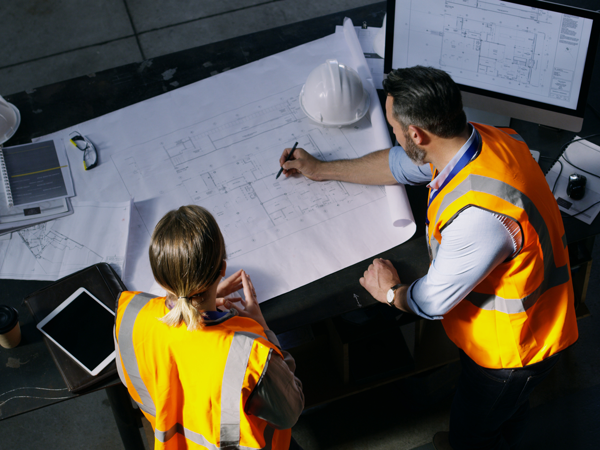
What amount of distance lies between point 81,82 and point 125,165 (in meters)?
0.48

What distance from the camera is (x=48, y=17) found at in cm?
405

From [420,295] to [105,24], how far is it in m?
3.31

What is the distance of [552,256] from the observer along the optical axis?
5.21 ft

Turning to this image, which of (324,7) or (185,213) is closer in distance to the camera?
(185,213)

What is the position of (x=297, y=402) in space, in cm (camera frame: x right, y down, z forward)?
(-1, 46, 151)

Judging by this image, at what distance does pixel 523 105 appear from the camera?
1991mm

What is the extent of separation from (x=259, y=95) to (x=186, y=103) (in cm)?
28

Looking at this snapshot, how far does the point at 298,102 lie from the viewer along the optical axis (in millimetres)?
2252

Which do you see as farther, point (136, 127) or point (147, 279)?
point (136, 127)

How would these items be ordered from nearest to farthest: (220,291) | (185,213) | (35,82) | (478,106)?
(185,213), (220,291), (478,106), (35,82)

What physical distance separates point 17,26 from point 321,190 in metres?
3.09

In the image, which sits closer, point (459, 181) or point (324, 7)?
point (459, 181)

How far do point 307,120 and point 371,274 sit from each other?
71 centimetres

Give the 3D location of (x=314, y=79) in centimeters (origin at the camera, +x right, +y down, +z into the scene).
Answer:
(5, -54, 214)

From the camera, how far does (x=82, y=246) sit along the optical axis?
192 centimetres

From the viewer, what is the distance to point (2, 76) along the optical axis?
379cm

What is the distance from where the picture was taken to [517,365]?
1.73m

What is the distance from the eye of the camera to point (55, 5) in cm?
410

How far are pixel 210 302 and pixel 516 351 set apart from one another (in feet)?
2.93

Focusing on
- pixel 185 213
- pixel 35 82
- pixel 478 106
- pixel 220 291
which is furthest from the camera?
pixel 35 82

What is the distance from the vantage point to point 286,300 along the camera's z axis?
5.95 feet

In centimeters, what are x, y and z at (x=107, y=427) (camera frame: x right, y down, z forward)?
(-89, 94, 270)
